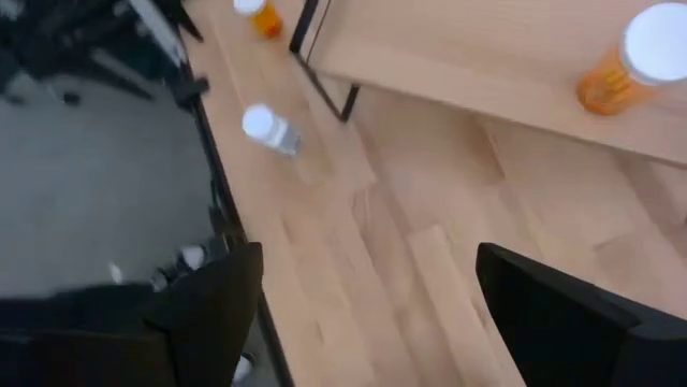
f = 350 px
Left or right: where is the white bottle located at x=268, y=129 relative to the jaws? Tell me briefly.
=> To reach the white bottle located at x=268, y=129, the hand has to go left.
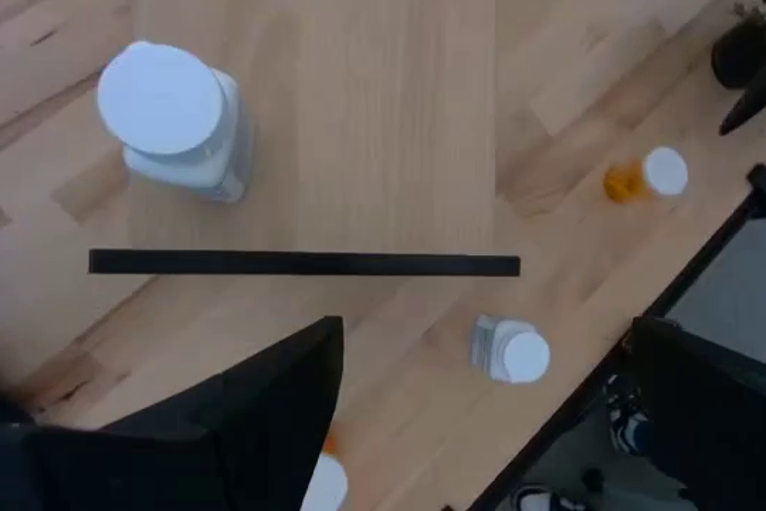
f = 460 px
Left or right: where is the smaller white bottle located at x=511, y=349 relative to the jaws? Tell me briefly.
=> To reach the smaller white bottle located at x=511, y=349, the hand has to go right.
